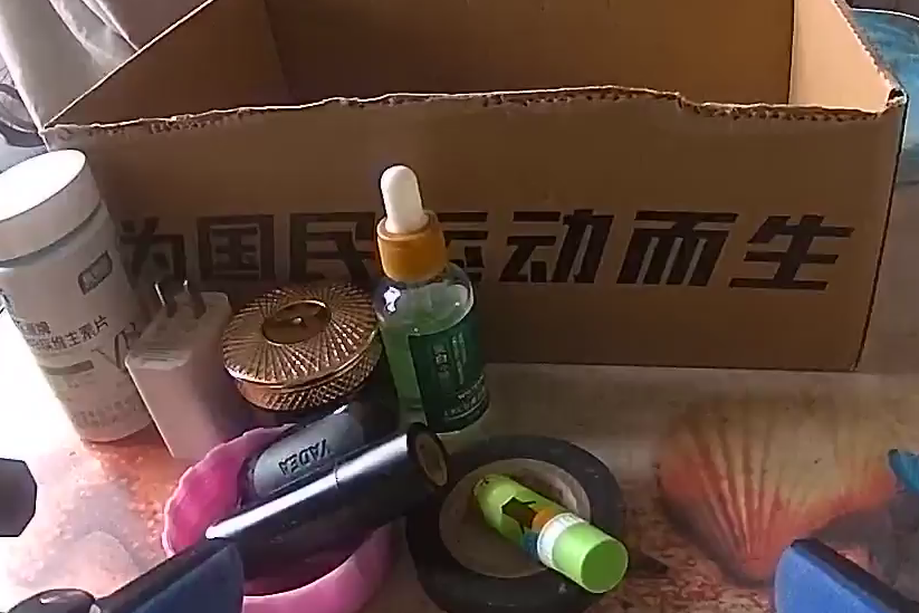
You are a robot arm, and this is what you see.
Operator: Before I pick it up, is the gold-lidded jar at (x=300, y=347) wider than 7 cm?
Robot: no
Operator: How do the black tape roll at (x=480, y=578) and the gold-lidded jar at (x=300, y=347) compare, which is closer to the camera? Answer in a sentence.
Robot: Between the black tape roll at (x=480, y=578) and the gold-lidded jar at (x=300, y=347), the one more in the foreground is the black tape roll.
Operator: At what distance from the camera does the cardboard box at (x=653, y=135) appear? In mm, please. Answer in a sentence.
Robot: The cardboard box at (x=653, y=135) sits 254 mm from the camera.
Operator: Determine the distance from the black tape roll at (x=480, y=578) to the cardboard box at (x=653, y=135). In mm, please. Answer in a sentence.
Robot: The distance of the black tape roll at (x=480, y=578) from the cardboard box at (x=653, y=135) is about 146 mm.
